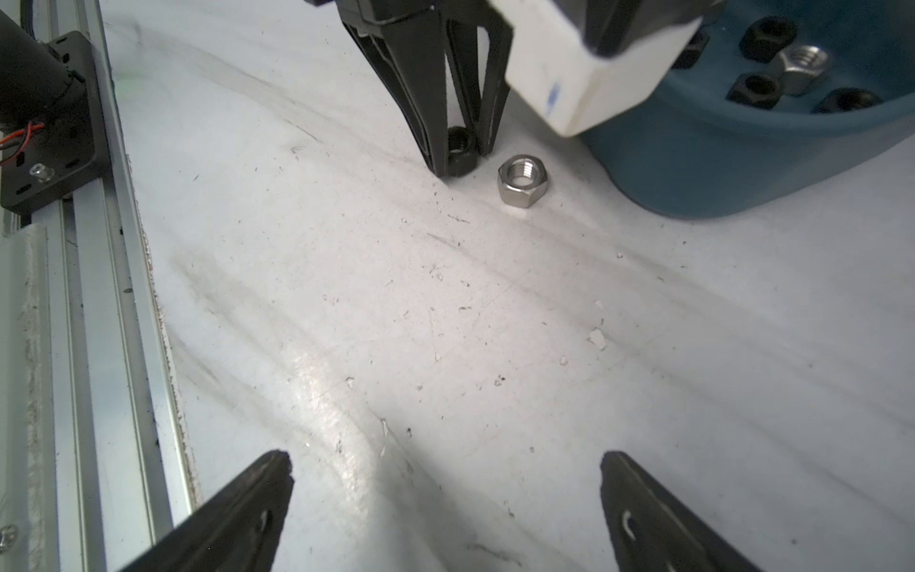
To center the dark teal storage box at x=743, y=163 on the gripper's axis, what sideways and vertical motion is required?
11.0 cm to the right, 7.3 cm up
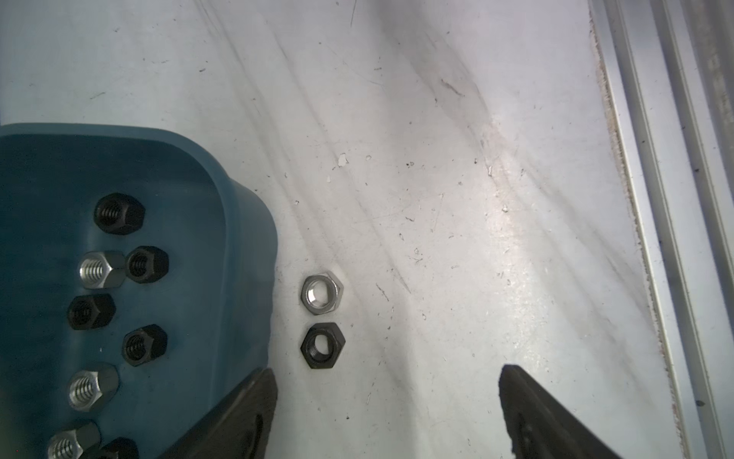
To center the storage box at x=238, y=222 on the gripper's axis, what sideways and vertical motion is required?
5.9 cm to the left, 4.1 cm up
